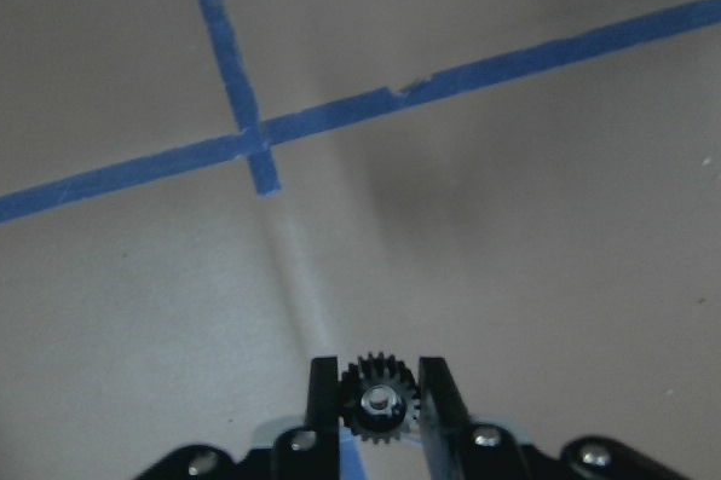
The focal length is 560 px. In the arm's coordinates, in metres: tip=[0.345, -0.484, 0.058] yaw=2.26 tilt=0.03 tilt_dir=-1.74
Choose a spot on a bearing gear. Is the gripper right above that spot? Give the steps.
Bearing gear: pixel (378, 388)
Going straight down, the gripper lands at: (377, 392)
Error right in the image: about -0.001 m
Error up in the image: about 0.006 m
Image right, in the arm's axes = (cos(yaw), sin(yaw)) = (cos(2.26), sin(2.26)) = (-0.636, 0.772)
Image up, in the arm's axes = (-sin(yaw), cos(yaw)) = (-0.772, -0.636)
Move = error right * image right + error up * image up = -0.001 * (-0.636, 0.772) + 0.006 * (-0.772, -0.636) = (-0.004, -0.005) m
New position = tip + move = (0.345, -0.484) + (-0.004, -0.005) = (0.341, -0.489) m
Distance to move = sqrt((-0.004)^2 + (-0.005)^2) = 0.006 m
Lined up (within 0.02 m)? 0.006 < 0.02, so yes
